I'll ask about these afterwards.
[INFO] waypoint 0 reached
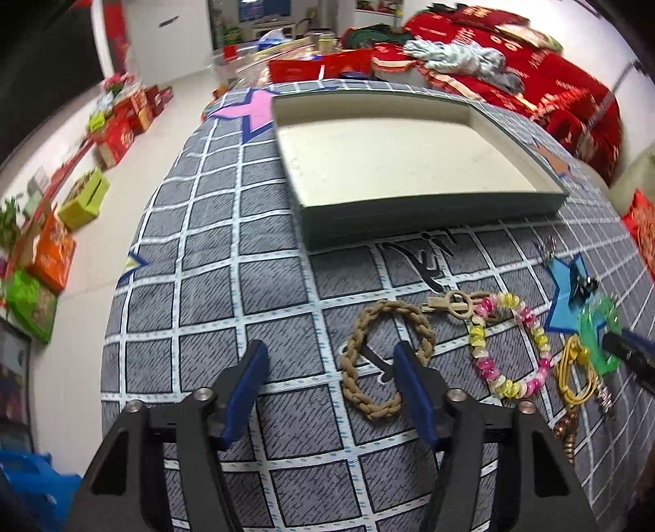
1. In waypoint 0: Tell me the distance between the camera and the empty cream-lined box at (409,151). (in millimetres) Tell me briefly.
It's 222 mm away.
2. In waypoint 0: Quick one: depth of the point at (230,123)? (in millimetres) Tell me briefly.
Close to 265 mm.
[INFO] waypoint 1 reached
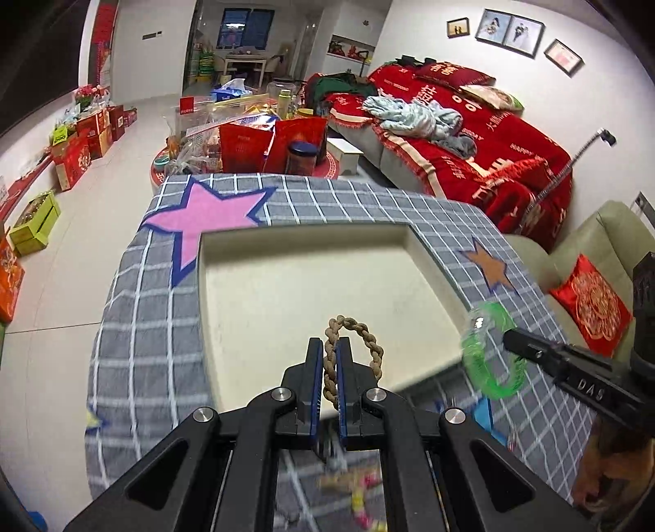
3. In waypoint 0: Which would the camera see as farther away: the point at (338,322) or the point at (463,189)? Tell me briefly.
The point at (463,189) is further.
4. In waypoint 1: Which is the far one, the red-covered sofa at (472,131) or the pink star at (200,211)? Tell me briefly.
The red-covered sofa is farther.
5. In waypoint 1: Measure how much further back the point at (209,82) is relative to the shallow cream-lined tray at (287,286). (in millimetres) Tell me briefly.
Looks like 3209 mm.
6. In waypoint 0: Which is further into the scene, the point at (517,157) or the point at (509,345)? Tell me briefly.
The point at (517,157), by depth.
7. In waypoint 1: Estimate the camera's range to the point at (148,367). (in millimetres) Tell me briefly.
I'd say 176 mm.
